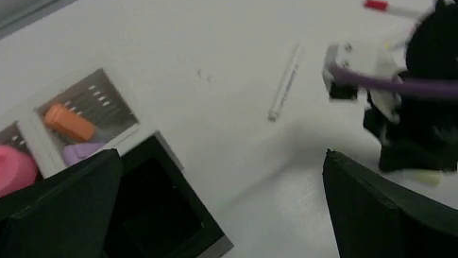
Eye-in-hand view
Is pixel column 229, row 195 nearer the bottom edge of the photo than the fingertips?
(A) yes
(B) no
A
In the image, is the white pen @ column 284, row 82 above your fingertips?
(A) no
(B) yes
B
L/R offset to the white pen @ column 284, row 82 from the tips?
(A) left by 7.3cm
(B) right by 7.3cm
B
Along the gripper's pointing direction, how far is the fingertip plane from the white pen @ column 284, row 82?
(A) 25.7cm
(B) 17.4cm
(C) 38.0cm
A
